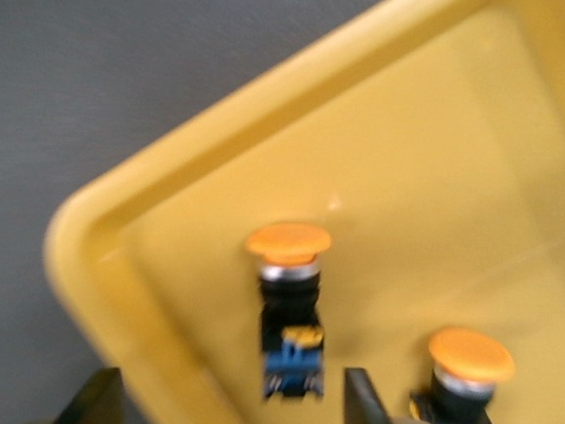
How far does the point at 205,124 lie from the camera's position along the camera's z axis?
7.67 inches

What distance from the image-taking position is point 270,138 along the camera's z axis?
0.223 meters

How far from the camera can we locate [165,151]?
0.196 m

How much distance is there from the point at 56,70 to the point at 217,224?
0.355ft

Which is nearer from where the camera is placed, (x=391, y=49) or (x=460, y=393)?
(x=391, y=49)

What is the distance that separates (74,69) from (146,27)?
1.59 inches

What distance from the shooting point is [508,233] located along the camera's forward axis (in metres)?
0.239

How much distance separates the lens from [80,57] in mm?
214

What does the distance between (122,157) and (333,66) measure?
0.363 ft

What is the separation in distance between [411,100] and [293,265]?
0.316 ft

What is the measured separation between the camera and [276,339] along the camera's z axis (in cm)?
21.2

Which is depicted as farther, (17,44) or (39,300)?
(39,300)

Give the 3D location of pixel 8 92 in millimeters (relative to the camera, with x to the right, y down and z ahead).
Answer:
(-134, -59, 216)

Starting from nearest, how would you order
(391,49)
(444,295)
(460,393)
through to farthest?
1. (391,49)
2. (460,393)
3. (444,295)

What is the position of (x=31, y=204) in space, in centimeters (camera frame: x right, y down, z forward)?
(-13.0, -0.4, 22.7)

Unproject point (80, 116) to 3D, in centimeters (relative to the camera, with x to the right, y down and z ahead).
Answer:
(-9.9, -4.7, 22.0)

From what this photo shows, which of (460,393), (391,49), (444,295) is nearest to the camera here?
(391,49)

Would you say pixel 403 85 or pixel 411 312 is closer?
pixel 403 85

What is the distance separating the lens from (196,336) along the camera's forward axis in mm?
242

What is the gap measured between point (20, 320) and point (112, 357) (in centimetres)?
7.1

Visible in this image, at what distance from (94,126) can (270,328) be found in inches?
5.14

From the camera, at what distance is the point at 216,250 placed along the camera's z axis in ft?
0.768

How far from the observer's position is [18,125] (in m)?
0.219
